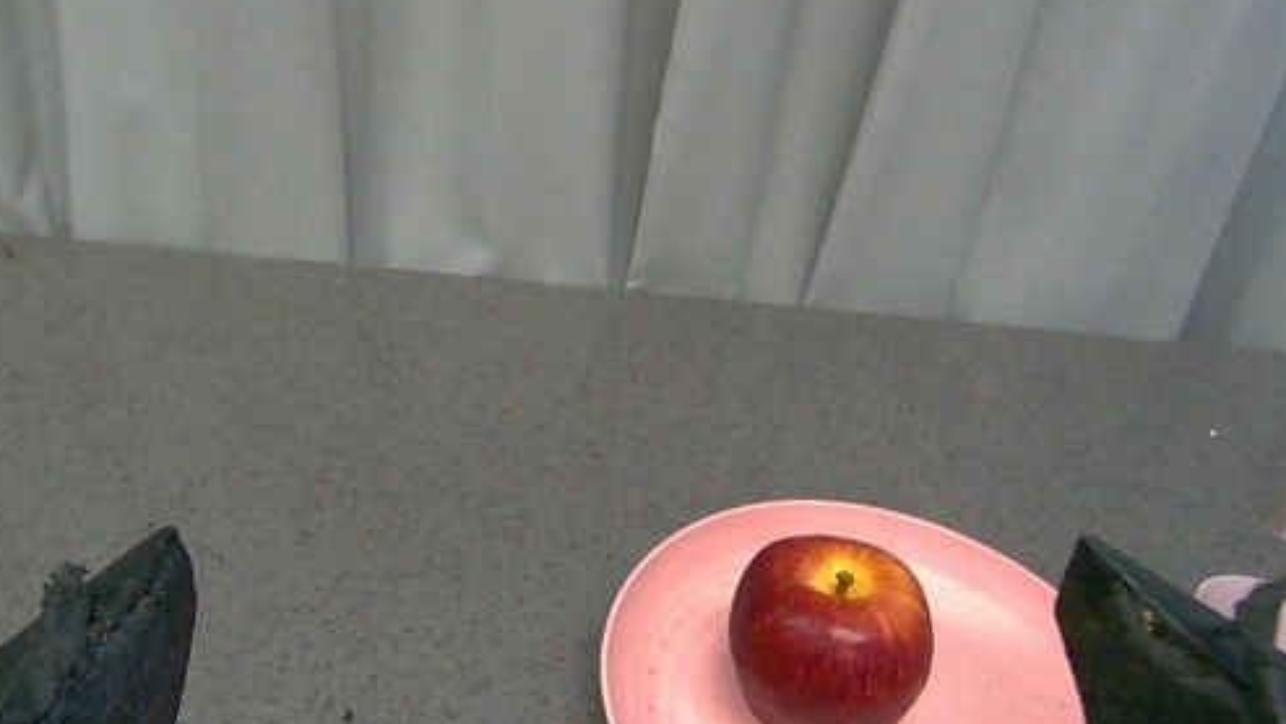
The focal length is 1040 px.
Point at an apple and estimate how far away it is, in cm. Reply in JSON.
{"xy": [831, 623], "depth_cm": 38.1}
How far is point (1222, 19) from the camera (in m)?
0.613
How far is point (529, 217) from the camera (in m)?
0.727
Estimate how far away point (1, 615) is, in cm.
46.0
